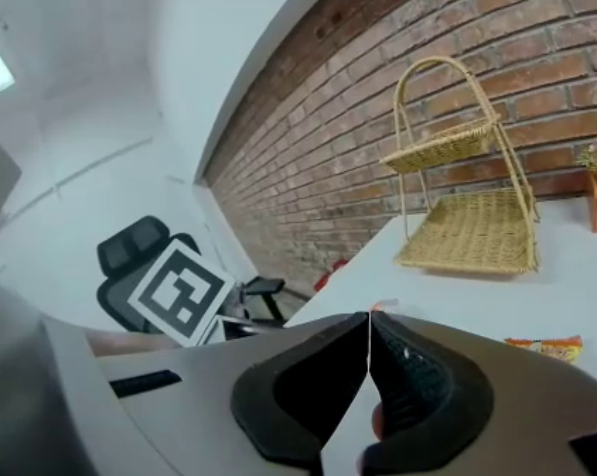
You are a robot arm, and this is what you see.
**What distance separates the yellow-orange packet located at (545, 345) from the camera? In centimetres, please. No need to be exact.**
10 cm

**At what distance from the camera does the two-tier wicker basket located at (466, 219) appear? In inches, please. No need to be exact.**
14 in

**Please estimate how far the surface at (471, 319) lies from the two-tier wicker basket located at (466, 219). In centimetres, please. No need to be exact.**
25 cm

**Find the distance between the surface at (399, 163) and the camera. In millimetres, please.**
265 mm

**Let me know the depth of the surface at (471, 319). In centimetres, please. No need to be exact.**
21 cm

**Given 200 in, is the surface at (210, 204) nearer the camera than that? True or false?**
true

